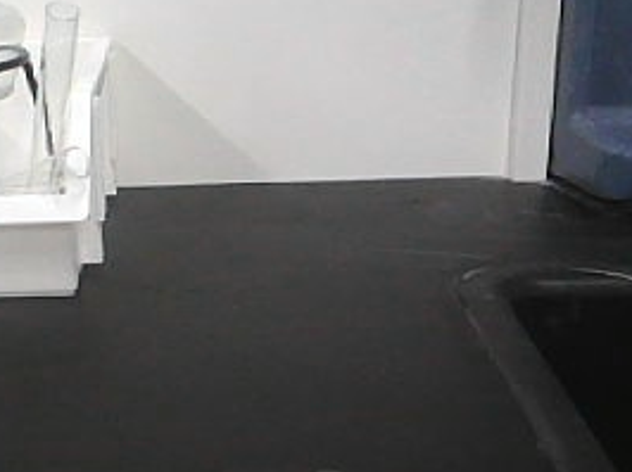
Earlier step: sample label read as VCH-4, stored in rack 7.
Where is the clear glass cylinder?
The clear glass cylinder is in the white tray on the left.

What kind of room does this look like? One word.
Laboratory

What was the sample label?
It was VCH-4.

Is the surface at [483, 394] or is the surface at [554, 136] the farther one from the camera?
The surface at [554, 136]

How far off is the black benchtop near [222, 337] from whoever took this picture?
Approximately 24 inches

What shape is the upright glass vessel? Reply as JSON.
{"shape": "cylindrical"}

